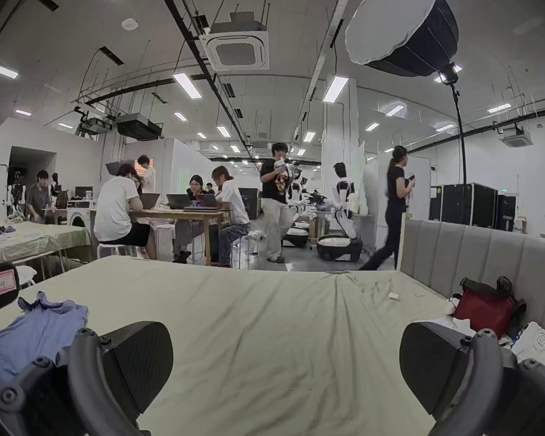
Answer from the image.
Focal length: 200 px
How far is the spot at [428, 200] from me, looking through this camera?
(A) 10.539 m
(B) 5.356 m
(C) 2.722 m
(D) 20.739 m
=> C
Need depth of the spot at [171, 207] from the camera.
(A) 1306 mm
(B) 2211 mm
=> B
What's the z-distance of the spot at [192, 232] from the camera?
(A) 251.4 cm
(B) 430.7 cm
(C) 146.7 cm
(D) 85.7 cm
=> A
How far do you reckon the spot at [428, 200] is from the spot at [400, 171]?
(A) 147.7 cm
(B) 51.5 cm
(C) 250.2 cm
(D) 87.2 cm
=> A
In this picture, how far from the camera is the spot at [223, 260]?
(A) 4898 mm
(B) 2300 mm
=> B
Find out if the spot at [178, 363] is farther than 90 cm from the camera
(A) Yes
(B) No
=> B
